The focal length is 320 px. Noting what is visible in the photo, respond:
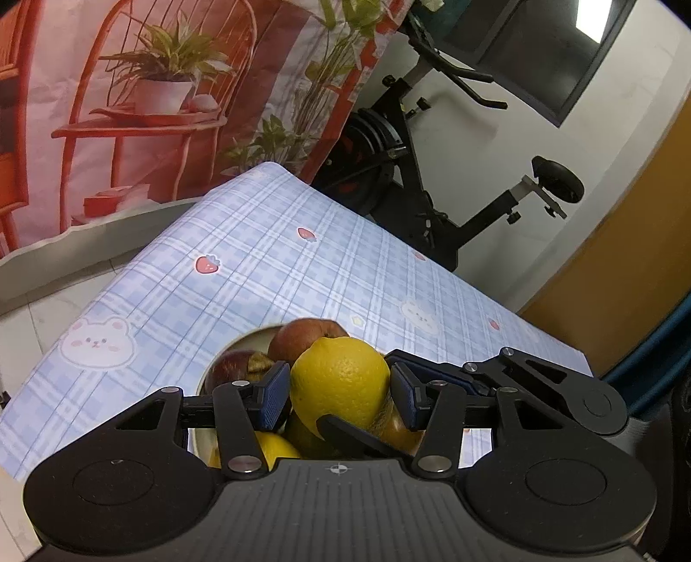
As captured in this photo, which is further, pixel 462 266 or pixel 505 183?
pixel 462 266

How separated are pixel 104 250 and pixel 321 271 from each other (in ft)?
2.256

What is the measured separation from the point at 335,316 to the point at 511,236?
120.9cm

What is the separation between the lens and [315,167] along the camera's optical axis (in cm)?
117.2

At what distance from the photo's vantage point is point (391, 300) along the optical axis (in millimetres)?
415

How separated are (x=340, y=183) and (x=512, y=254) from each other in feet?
2.668

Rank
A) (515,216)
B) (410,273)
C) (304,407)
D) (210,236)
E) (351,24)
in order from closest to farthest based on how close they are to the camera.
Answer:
(304,407)
(210,236)
(410,273)
(351,24)
(515,216)

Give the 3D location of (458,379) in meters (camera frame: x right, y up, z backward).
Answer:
(0.061, -0.045, -0.152)

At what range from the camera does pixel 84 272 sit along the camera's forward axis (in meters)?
0.719

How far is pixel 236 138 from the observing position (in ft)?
2.635

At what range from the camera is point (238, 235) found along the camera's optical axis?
362 millimetres

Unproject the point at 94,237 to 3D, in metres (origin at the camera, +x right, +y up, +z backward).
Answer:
(-0.623, 0.136, -0.640)

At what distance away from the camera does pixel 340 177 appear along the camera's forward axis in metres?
1.267

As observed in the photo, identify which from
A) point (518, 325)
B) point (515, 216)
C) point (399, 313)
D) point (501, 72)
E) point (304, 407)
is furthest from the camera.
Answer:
point (501, 72)

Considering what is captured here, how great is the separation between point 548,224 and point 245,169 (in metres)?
1.209

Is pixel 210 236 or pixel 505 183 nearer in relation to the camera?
pixel 210 236

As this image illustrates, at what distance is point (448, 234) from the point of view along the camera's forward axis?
1.122 m

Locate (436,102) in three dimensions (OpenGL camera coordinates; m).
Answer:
(0.436, 0.844, -1.219)

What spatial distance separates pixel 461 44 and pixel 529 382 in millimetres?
1671

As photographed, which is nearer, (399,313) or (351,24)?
(399,313)

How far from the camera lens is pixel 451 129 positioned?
1226mm

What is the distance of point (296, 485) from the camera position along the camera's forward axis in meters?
0.054

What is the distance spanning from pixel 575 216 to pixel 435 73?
875 mm
